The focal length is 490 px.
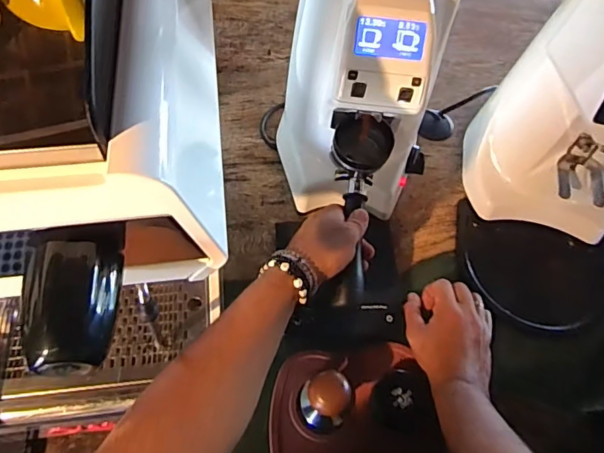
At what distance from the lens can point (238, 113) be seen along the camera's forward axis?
2.604 feet

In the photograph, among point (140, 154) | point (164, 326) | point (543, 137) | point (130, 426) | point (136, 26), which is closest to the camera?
point (140, 154)

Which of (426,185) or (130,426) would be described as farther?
(426,185)

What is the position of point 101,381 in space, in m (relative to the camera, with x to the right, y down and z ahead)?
(-0.191, 0.146, 0.468)

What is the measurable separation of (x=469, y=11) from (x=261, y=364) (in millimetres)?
802

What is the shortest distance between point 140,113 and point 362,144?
377mm

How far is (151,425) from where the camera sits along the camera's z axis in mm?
383

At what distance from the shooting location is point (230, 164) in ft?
2.437

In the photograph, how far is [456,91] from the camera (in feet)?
2.735

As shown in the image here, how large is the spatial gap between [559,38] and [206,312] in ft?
1.639

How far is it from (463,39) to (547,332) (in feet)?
1.772

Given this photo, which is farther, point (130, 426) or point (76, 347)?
point (130, 426)

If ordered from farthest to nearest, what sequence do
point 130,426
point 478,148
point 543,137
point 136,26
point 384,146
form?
point 478,148
point 543,137
point 384,146
point 130,426
point 136,26

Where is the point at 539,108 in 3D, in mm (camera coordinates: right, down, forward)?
(297, -150, 618)

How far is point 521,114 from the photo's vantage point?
64.2 cm

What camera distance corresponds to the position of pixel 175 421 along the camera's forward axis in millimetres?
385

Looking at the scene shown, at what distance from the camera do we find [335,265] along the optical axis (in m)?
0.487

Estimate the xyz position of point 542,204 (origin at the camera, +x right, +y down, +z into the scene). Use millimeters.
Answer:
(330, -32, 688)

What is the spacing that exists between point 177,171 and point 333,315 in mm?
413

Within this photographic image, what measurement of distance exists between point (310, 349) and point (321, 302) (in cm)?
5.9

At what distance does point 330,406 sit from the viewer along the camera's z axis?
52.0 centimetres

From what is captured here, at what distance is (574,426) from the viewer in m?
0.609

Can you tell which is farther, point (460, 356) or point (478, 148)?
point (478, 148)
